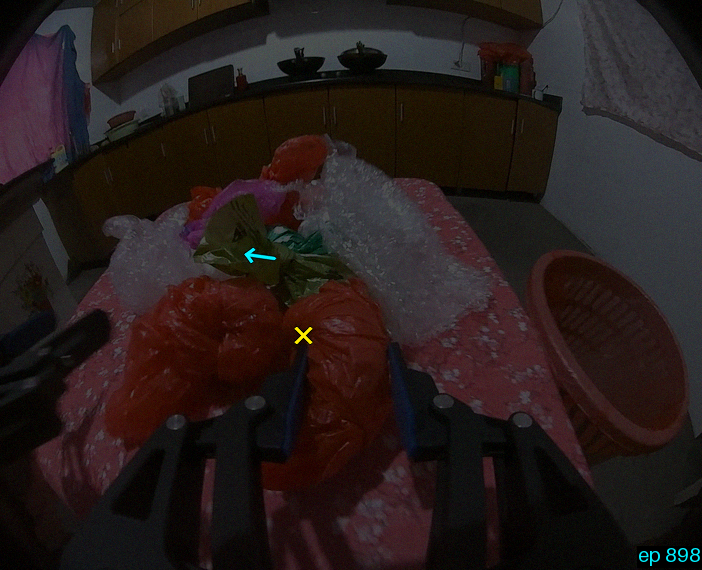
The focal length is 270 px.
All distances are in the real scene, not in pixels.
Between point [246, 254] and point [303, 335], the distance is 80 millimetres.
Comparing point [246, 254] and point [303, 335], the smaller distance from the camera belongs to point [303, 335].
